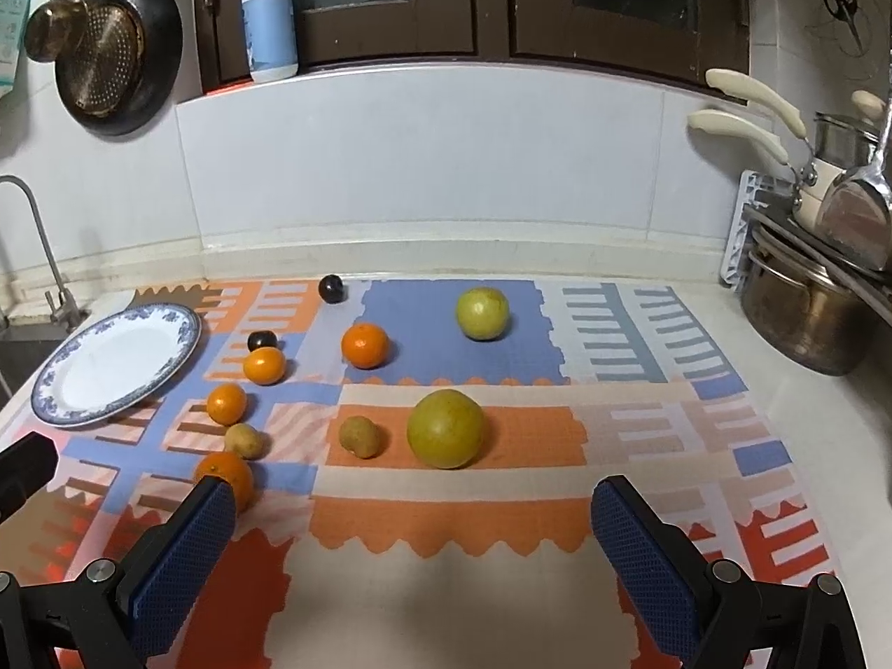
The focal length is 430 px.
[request] To remove the part of the blue-rimmed plate at 110,365 from the shot by discarding one half, left or right, which half goes?
[reply] Left
[request] If this photo were printed as a transparency, would the blue-rimmed plate at 110,365 appear on the right or left when viewed face-down?
[reply] Right
